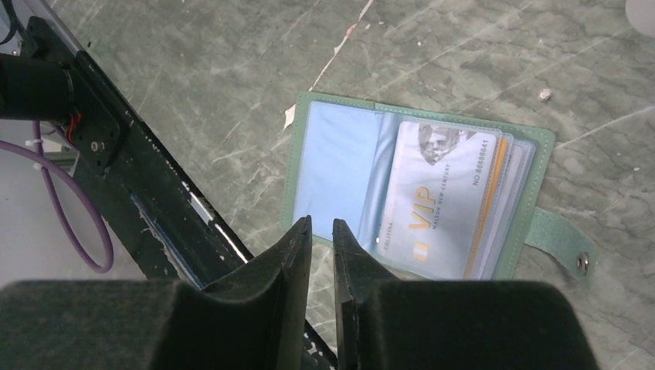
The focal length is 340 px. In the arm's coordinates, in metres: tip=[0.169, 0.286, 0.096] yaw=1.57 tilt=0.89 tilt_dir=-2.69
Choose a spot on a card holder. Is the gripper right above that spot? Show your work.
Card holder: at (347, 127)
Spot straight below the gripper: (380, 202)
Gap right in the picture ≈ -0.022 m
Gap up in the picture ≈ 0.048 m
Picture right, in the arm's axes = (cos(yaw), sin(yaw)) = (cos(1.57), sin(1.57)) = (0.001, 1.000)
Picture up, in the arm's axes = (-sin(yaw), cos(yaw)) = (-1.000, 0.001)
Move = gap right · picture right + gap up · picture up = -0.022 · (0.001, 1.000) + 0.048 · (-1.000, 0.001) = (-0.048, -0.022) m
Goal = tip + move = (0.169, 0.286) + (-0.048, -0.022) = (0.121, 0.264) m
Distance to move = √((-0.048)² + (-0.022)²) = 0.053 m
Lined up (within 0.02 m)? 0.053 ≥ 0.02, so no
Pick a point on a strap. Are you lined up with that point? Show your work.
Strap: at (555, 237)
Spot straight below the gripper: (380, 202)
Gap right in the picture ≈ 0.097 m
Gap up in the picture ≈ -0.014 m
Picture right, in the arm's axes = (cos(yaw), sin(yaw)) = (cos(1.57), sin(1.57)) = (0.001, 1.000)
Picture up, in the arm's axes = (-sin(yaw), cos(yaw)) = (-1.000, 0.001)
Move = gap right · picture right + gap up · picture up = 0.097 · (0.001, 1.000) + (-0.014) · (-1.000, 0.001) = (0.014, 0.097) m
Goal = tip + move = (0.169, 0.286) + (0.014, 0.097) = (0.183, 0.383) m
Distance to move = √(0.014² + 0.097²) = 0.098 m
Lined up (within 0.02 m)? 0.098 ≥ 0.02, so no
